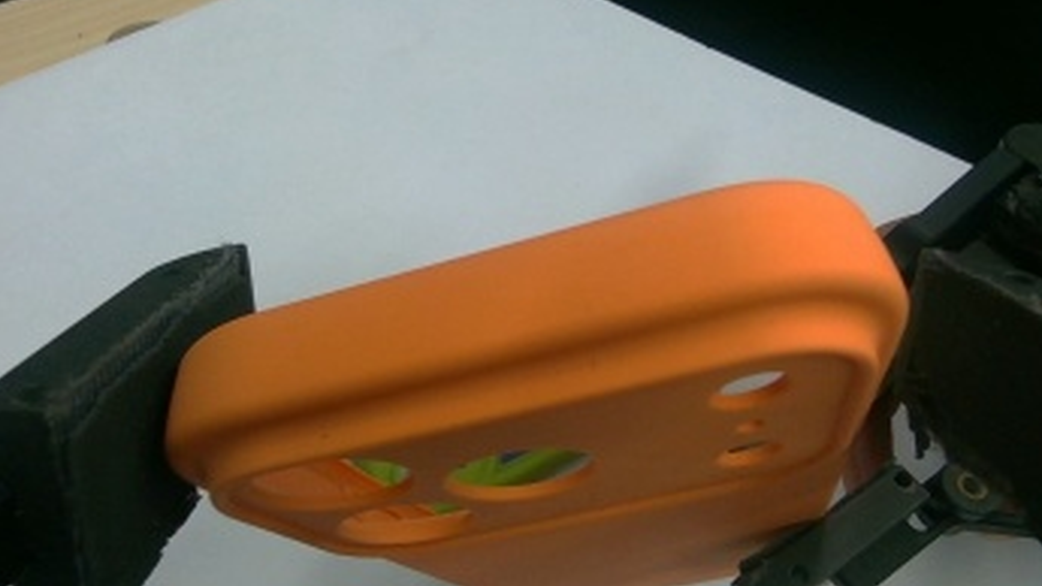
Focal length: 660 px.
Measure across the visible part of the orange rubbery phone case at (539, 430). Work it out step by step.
True size ≈ 7.2 cm
Edges: (232, 514), (897, 334)
Size in the image = √((897 − 232)² + (514 − 334)²) = 689 px
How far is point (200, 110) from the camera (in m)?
0.316
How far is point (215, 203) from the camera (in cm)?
27.9
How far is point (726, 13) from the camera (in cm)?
87.5
